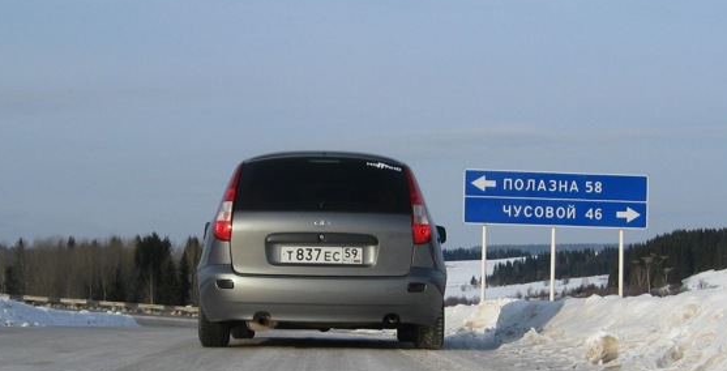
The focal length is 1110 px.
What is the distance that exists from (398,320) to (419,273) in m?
0.47

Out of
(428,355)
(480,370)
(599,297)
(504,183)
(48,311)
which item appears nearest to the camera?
(480,370)

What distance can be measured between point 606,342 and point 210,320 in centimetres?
357

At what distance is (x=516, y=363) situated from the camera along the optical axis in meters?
9.57

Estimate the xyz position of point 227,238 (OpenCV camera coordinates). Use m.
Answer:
(-1.23, 0.48, 9.99)

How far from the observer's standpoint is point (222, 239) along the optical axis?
9.99 metres

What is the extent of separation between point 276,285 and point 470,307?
11865 millimetres

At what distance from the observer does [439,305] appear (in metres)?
10.2

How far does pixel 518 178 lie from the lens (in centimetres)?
2331

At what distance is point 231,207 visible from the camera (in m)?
10.1

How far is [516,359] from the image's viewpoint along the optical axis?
10.0m

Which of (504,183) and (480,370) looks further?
(504,183)

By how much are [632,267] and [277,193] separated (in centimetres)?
2432

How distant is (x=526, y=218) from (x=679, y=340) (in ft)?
46.4

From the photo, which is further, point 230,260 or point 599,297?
point 599,297

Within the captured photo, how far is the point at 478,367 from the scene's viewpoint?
8.80 metres

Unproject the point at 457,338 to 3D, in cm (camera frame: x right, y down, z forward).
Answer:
(121, 197, 1424)

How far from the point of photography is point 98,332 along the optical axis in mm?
15996

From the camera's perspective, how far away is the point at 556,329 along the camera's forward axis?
525 inches

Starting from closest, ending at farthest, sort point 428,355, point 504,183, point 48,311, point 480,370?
point 480,370, point 428,355, point 504,183, point 48,311

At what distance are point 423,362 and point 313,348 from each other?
6.91 ft

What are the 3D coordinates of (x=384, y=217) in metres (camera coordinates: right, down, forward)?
(0.19, 0.29, 10.03)

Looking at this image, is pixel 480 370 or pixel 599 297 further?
pixel 599 297
